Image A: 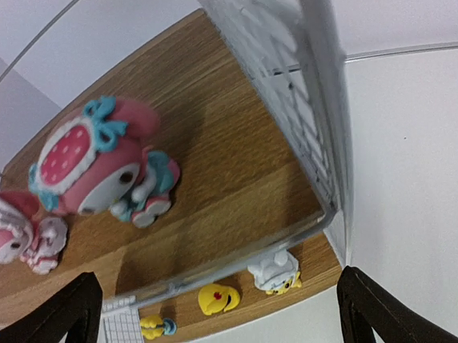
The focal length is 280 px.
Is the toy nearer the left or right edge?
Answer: left
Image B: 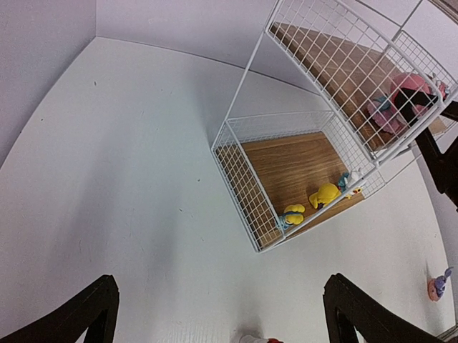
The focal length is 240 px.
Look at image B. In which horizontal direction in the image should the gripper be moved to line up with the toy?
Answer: right
